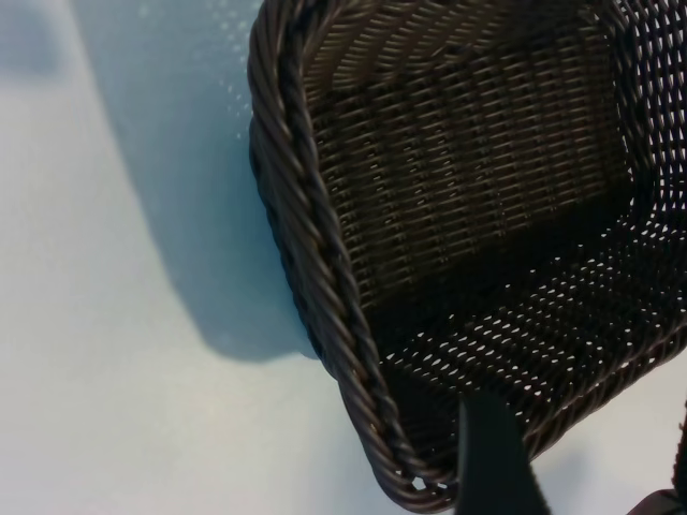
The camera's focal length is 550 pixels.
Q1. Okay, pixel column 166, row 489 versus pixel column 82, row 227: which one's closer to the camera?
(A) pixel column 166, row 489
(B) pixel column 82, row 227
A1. (B)

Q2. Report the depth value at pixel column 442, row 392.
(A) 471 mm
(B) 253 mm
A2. (B)

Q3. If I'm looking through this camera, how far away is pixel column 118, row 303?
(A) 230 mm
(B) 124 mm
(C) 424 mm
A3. (A)

